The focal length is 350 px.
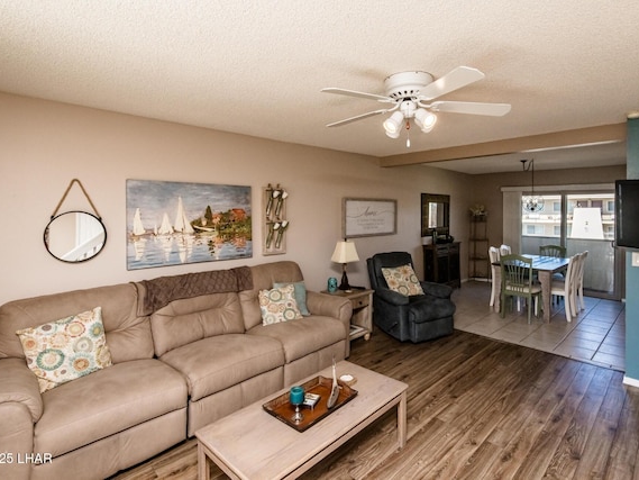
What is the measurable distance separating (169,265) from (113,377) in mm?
1182

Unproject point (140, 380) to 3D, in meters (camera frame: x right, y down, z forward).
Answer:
(-1.14, 0.90, 2.31)

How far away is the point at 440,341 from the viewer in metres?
4.23

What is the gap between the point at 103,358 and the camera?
252cm

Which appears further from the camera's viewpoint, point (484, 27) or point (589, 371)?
point (589, 371)

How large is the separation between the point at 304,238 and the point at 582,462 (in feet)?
10.6

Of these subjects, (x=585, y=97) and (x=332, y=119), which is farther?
(x=332, y=119)

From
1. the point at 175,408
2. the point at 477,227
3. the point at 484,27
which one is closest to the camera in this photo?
the point at 484,27

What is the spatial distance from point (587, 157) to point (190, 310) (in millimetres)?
6025

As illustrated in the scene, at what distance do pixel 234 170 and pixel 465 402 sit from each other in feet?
10.1

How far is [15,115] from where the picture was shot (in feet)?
8.46

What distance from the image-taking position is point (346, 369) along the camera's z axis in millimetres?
2635

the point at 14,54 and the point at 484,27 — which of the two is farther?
the point at 14,54

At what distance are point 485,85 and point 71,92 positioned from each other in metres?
2.84

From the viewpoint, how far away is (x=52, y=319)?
2.50m

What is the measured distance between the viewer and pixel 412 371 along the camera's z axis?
11.3ft

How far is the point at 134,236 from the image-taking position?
3.12 metres

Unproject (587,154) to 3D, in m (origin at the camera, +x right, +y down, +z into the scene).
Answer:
(3.91, -1.24, 5.01)

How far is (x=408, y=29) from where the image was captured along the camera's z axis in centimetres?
162

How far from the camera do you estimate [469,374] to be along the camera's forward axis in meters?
3.36

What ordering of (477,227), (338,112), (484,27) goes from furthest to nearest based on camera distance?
(477,227) > (338,112) > (484,27)

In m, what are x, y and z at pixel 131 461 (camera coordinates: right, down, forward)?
(-1.14, 1.34, 2.19)

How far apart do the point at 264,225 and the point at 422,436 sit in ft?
8.37
